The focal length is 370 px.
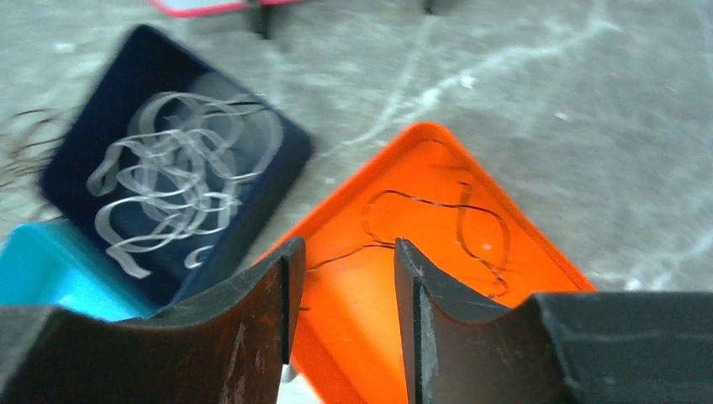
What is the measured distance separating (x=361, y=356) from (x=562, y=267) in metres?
0.167

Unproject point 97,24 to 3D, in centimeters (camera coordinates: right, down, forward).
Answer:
(-29.0, -19.1, 39.4)

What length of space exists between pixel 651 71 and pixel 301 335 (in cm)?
33.1

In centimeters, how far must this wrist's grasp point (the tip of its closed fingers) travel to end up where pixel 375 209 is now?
15.6

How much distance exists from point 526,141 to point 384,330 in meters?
0.187

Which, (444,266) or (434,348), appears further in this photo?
(444,266)

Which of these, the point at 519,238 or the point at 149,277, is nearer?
the point at 519,238

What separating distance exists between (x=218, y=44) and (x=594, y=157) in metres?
0.349

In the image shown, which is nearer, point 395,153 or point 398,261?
point 398,261

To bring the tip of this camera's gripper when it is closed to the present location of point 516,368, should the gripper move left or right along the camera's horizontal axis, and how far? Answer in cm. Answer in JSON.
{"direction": "right", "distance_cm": 2.3}

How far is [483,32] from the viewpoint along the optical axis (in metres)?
0.298

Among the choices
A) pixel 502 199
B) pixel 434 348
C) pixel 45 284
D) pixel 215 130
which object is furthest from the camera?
pixel 45 284

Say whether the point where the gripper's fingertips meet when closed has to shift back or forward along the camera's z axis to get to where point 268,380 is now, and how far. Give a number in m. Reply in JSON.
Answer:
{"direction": "back", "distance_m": 0.055}

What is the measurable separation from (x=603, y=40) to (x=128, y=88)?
1.346ft

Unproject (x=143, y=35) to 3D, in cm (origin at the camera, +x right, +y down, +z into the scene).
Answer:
(-19.4, -14.5, 31.9)

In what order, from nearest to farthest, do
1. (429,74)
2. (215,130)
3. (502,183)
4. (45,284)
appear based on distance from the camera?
(502,183) < (429,74) < (215,130) < (45,284)

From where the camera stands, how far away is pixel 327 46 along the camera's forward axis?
0.329m

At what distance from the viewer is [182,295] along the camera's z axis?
0.279 metres

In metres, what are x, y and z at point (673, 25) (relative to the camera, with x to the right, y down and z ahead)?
(0.229, -0.129, 0.267)

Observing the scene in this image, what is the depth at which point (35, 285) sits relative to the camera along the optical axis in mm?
371

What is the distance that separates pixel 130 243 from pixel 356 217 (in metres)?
0.224

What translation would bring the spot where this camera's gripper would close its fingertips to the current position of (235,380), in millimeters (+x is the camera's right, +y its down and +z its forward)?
(-19, 16, -79)

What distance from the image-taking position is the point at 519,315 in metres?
0.039

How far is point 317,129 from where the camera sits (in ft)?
1.065

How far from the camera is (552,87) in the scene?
0.282 metres

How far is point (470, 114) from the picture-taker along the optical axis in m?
0.295

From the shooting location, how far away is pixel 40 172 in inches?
12.58
